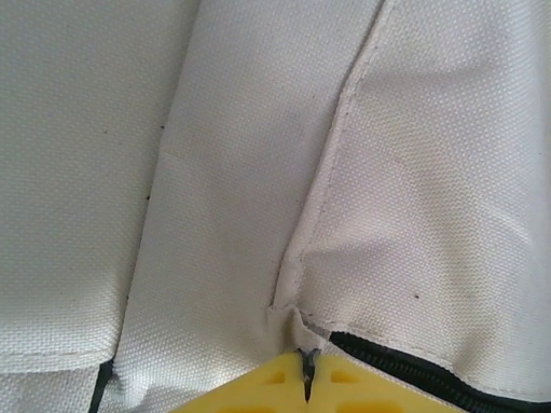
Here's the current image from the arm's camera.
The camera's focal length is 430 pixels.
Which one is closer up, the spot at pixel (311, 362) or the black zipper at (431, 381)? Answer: the spot at pixel (311, 362)
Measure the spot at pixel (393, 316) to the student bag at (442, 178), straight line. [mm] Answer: 40 millimetres
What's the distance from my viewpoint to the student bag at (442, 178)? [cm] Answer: 11.2 centimetres
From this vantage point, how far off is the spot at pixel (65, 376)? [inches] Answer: 3.7 inches
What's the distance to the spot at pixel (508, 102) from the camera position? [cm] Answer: 11.2 centimetres
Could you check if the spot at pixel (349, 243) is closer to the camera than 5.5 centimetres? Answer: no
